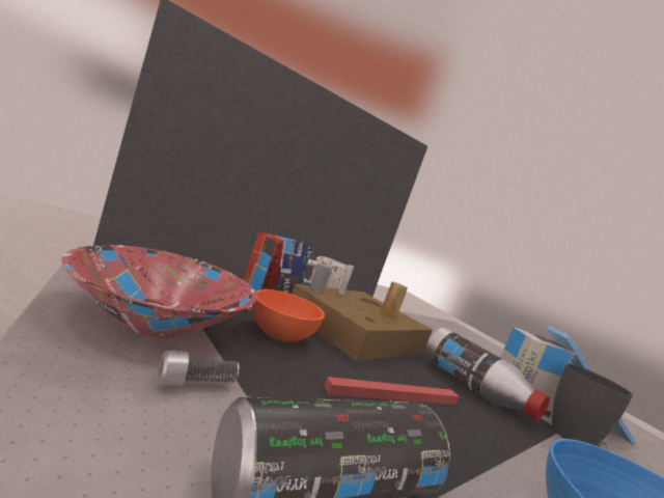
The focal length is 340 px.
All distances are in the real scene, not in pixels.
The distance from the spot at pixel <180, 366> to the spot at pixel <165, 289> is 158 mm.
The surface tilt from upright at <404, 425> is 65 degrees.
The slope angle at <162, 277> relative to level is 43 degrees.
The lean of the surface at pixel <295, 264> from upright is 15 degrees.
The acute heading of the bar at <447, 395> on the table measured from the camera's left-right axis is 24 degrees.
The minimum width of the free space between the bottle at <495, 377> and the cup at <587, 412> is 17 mm.
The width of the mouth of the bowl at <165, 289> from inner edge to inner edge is 158 mm.
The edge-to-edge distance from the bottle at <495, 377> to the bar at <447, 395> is 46 mm.
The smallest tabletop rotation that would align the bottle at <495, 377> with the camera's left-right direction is 53 degrees.
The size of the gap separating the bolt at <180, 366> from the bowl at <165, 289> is 25 mm.
